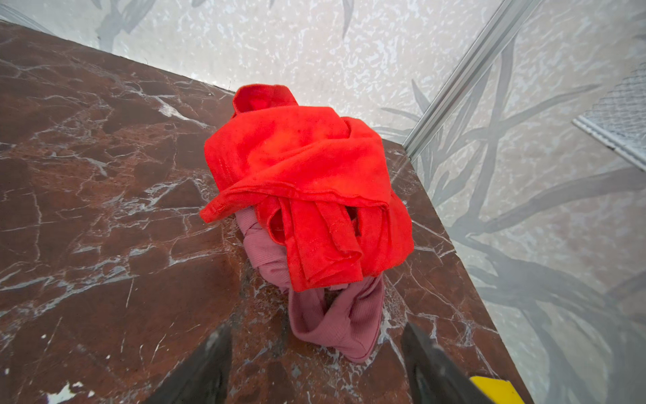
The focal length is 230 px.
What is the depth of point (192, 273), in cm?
20.0
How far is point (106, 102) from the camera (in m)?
0.285
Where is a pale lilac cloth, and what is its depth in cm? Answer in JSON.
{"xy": [344, 329], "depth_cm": 18.1}
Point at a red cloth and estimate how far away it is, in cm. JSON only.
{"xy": [294, 160], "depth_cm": 18.4}
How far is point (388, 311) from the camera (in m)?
0.244
